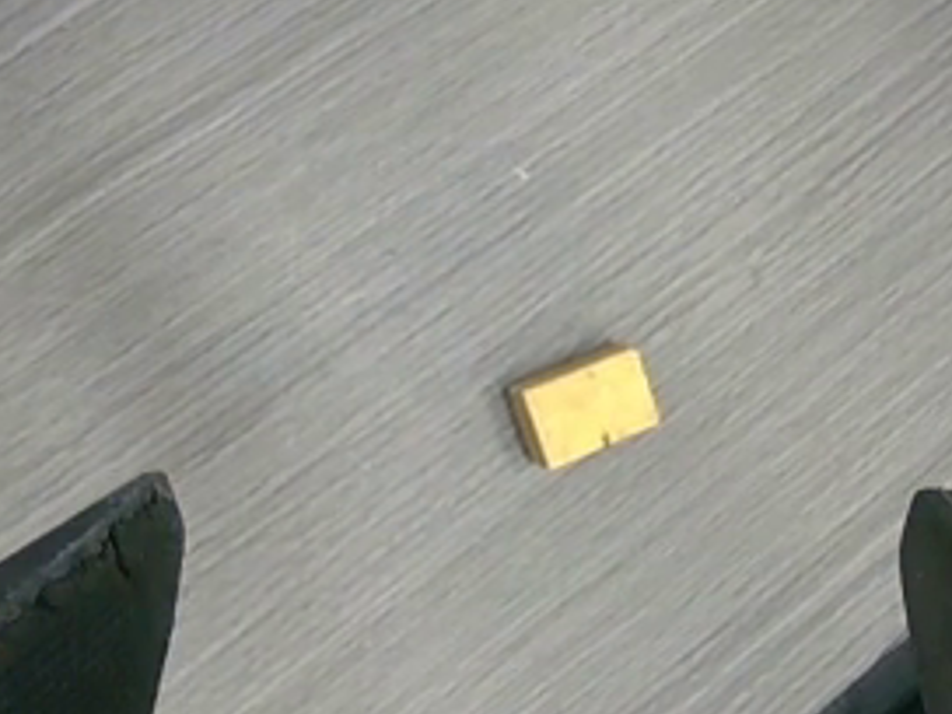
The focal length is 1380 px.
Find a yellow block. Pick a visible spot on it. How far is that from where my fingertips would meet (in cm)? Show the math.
Where the fingertips would meet: pixel (553, 505), depth: about 14.9 cm
Yellow block: pixel (582, 407), depth: about 34.4 cm
Ahead = object depth - fingertip depth = 34.4 - 14.9 = 19.5 cm
Right of the fingertips: about 0.3 cm
Down from the fingertips: about -0.1 cm
Total distance = sqrt(ahead^2 + right^2 + down^2) = sqrt(19.5^2 + 0.3^2 + (-0.1)^2) = 19.5 cm
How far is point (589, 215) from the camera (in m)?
0.35
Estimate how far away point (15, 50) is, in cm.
30.3
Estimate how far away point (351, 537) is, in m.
0.34
